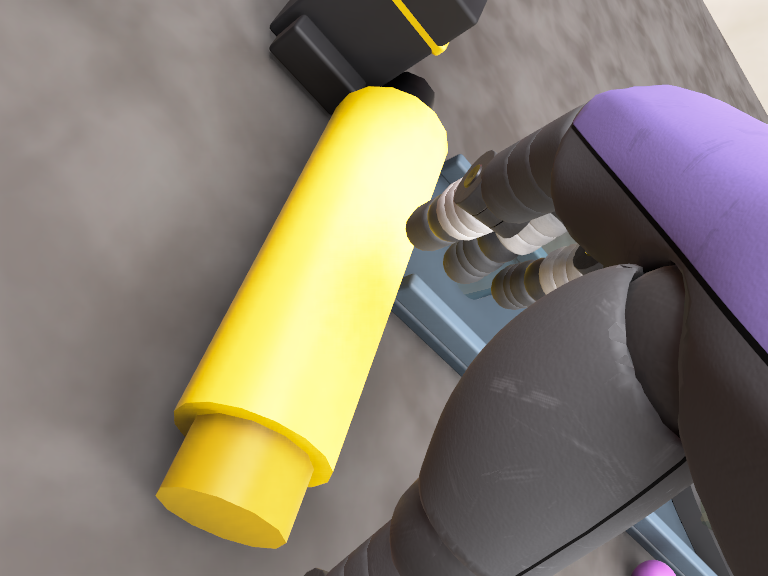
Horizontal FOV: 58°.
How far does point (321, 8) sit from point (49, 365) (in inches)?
6.95

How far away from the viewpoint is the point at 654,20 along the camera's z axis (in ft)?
2.271

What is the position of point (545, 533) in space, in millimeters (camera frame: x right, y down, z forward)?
(20, 31, 88)

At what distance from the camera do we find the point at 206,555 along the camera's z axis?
22.0 centimetres

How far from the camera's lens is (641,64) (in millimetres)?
631

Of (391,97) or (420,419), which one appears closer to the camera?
(391,97)

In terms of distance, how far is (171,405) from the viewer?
225 millimetres

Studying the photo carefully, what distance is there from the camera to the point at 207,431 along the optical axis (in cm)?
19.6

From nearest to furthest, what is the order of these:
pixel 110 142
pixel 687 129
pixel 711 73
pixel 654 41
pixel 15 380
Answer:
1. pixel 687 129
2. pixel 15 380
3. pixel 110 142
4. pixel 654 41
5. pixel 711 73

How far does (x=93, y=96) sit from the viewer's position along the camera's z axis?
23.4 cm

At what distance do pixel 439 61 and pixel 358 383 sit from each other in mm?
237

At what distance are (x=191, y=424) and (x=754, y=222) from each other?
0.177m

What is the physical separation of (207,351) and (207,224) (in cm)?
5.7

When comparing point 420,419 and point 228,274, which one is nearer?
point 228,274

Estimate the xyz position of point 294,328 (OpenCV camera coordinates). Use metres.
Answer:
(-0.027, 0.012, 0.208)

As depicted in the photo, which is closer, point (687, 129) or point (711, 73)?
point (687, 129)

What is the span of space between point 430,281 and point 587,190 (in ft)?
0.709

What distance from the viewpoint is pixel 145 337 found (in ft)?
0.737

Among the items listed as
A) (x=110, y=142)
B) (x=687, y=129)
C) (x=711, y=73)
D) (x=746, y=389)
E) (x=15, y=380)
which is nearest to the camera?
(x=746, y=389)

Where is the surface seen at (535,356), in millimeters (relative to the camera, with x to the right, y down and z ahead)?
(19, 8, 85)

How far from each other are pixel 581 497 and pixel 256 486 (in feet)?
0.402

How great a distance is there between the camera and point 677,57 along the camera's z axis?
714mm

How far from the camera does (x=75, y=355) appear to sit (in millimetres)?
207
